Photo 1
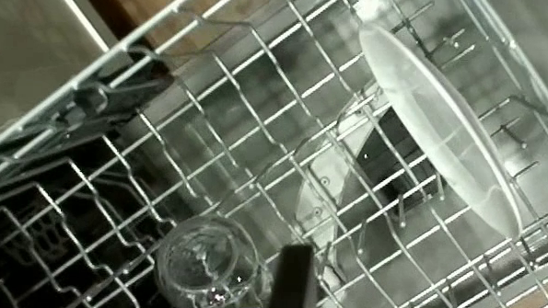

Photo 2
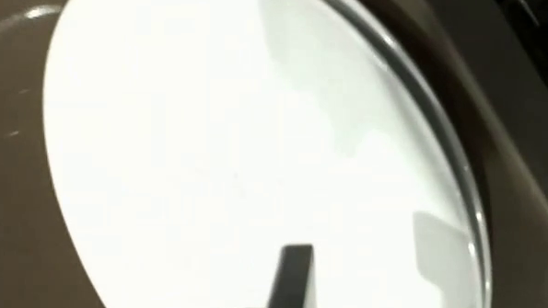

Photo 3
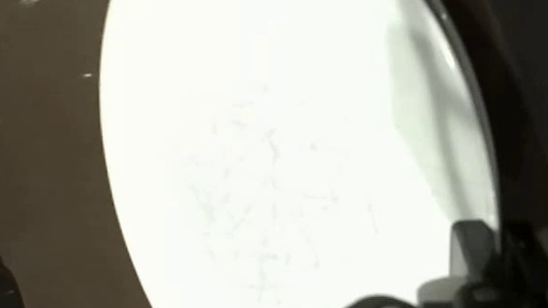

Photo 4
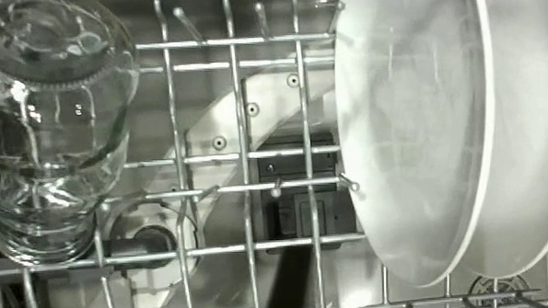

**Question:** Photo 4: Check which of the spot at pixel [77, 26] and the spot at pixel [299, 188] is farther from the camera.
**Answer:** The spot at pixel [299, 188].

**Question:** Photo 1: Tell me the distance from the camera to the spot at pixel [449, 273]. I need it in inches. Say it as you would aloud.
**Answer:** Twenty-four inches.

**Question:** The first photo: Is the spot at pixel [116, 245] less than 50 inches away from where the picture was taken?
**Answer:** Yes.

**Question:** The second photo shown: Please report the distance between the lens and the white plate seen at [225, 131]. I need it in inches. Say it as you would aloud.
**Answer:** Nine inches.

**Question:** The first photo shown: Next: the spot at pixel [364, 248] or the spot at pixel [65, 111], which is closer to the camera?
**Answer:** The spot at pixel [65, 111].

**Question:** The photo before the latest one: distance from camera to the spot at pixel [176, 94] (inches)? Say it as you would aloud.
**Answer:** Eleven inches.

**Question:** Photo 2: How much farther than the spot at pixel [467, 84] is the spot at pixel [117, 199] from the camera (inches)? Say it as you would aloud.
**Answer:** Four inches.

